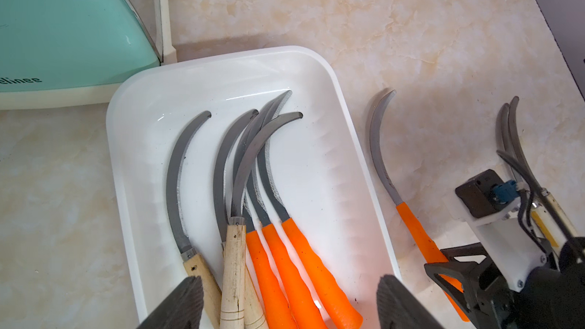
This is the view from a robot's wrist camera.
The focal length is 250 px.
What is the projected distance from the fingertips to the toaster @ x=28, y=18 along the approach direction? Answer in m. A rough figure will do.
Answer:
0.13 metres.
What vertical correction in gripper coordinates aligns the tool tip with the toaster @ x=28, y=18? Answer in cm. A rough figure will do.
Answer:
Up: 9 centimetres.
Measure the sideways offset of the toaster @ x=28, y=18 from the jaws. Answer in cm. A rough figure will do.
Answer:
Left: 19 centimetres.
